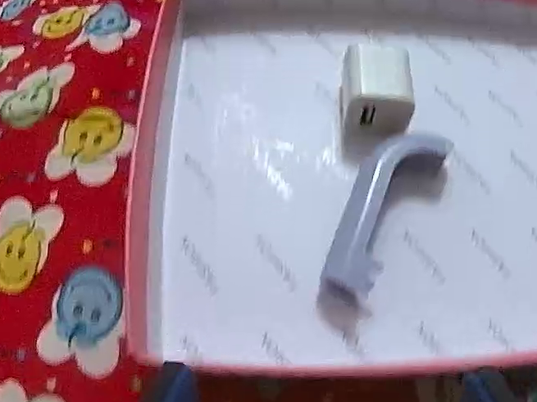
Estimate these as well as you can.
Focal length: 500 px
Based on the image, is the charger seen at (378,86) less than 61 millimetres across? Yes or no?
Yes
If the robot picked up the charger seen at (378,86), would it need to carry it left or right to reach the tray seen at (151,143)?
Left
When the lilac hook seen at (372,217) is moved to the tray seen at (151,143), does it go right or left in the photo?
Left
in the picture, is the charger seen at (378,86) down or up relative to the lilac hook seen at (372,217)?
Up
In the image, should the lilac hook seen at (372,217) move up or down to reach the tray seen at (151,143)?
Up
